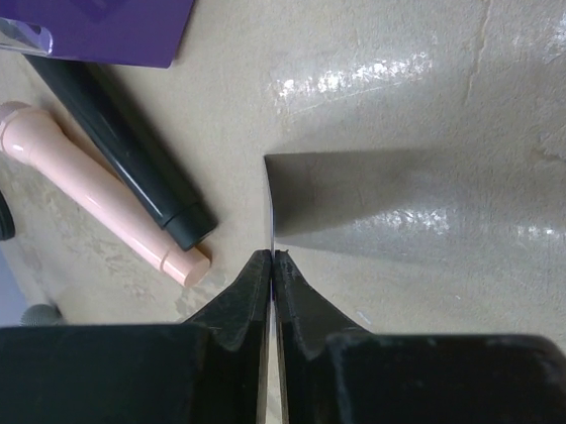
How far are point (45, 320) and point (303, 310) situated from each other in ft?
1.93

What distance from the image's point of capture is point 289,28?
0.17 metres

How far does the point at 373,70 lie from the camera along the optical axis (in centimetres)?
15.8

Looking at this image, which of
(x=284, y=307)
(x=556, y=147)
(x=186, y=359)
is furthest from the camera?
(x=556, y=147)

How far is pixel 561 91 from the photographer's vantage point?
125mm

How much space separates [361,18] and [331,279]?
128mm

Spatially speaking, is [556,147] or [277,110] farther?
[277,110]

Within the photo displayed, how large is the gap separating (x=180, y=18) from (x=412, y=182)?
0.14 meters

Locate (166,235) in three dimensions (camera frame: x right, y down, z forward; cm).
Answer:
(-7.8, 1.6, 26.6)

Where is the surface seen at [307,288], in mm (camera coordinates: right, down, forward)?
(6, 19, 102)

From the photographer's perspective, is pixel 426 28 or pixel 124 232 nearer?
pixel 426 28

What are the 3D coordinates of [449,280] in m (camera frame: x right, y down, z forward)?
(0.072, 0.030, 0.173)

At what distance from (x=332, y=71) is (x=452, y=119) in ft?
0.17

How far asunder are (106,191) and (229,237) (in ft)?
0.34

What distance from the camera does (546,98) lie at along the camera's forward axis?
0.13 m

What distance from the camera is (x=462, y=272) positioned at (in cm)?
16.8

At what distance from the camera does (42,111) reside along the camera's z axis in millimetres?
326

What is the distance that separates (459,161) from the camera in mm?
151

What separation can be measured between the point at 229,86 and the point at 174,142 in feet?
0.22

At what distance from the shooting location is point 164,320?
14.32 inches

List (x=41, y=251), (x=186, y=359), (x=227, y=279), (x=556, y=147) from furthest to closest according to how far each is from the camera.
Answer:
(x=41, y=251)
(x=227, y=279)
(x=556, y=147)
(x=186, y=359)

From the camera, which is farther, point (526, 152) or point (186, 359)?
point (526, 152)

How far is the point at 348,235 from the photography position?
7.77 inches
